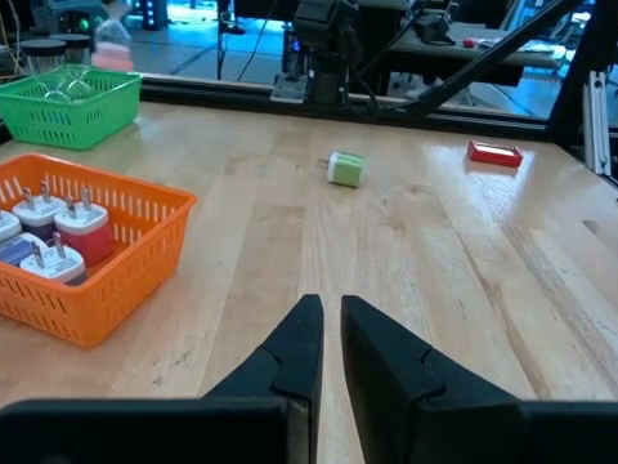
| the spot at column 54, row 291 to the spot at column 415, row 63 straight line (centimetres) | 91 |
| distance from camera to the spot at column 282, row 156 (centimetres) | 49 |
| the spot at column 415, row 63 camera range (centimetres) | 94 |
